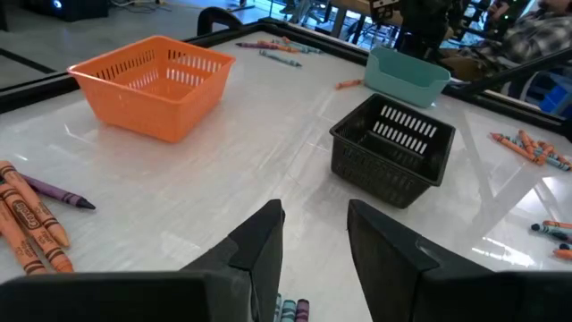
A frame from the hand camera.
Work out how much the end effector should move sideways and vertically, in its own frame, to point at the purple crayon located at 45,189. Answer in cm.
left: 19.4; down: 3.6
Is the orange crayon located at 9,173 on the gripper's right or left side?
left
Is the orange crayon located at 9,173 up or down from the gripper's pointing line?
down
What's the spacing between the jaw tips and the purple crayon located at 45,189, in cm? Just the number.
22.1
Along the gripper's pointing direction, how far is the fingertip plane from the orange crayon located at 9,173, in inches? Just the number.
3.8
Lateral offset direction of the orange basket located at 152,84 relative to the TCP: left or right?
left
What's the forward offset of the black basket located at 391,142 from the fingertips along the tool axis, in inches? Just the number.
11.3
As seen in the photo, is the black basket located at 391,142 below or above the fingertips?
above
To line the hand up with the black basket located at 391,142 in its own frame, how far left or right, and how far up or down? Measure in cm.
right: 13.1; down: 5.3
